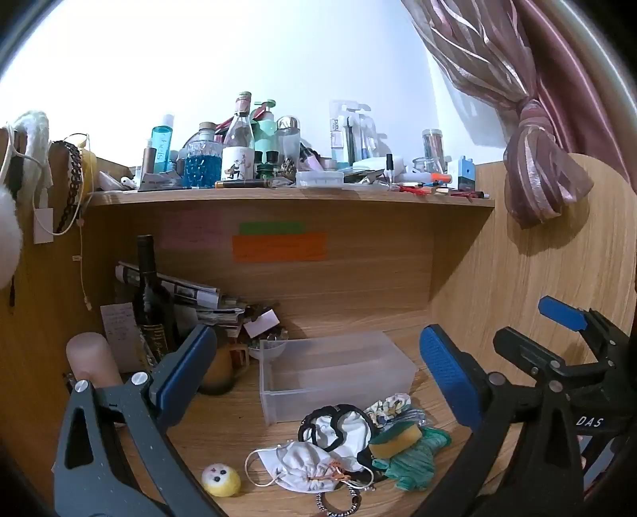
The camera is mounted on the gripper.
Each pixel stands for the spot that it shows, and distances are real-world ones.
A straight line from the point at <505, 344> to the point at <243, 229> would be 51.5 centimetres long.
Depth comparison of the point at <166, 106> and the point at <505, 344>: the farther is the point at <166, 106>.
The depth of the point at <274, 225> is 53.9 centimetres.
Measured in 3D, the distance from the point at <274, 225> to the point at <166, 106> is 42.5 centimetres.
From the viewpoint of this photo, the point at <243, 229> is 52.5 centimetres away.
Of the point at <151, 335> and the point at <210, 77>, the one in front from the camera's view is the point at <151, 335>.
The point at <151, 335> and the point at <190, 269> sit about 23.9 centimetres from each other.
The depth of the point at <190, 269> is 51.0 centimetres.
